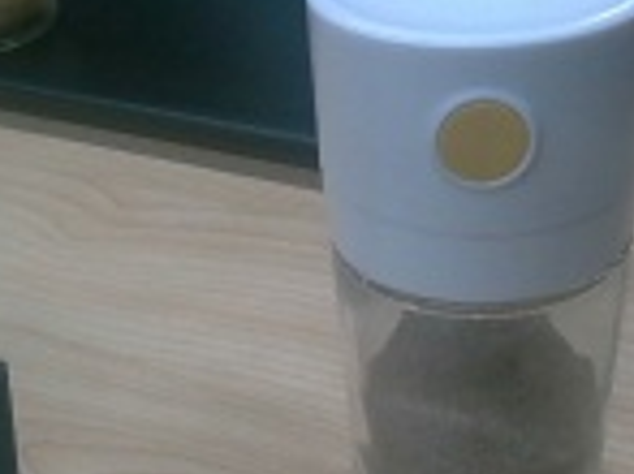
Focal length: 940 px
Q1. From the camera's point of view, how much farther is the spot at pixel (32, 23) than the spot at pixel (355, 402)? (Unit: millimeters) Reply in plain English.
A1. The additional distance from the camera to the spot at pixel (32, 23), beyond the spot at pixel (355, 402), is 289 mm.

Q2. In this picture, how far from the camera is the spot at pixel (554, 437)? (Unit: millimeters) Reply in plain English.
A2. From where the picture was taken, the spot at pixel (554, 437) is about 188 mm away.

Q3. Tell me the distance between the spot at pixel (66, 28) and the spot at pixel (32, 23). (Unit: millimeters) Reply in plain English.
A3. The estimated distance from the spot at pixel (32, 23) to the spot at pixel (66, 28) is 20 mm.

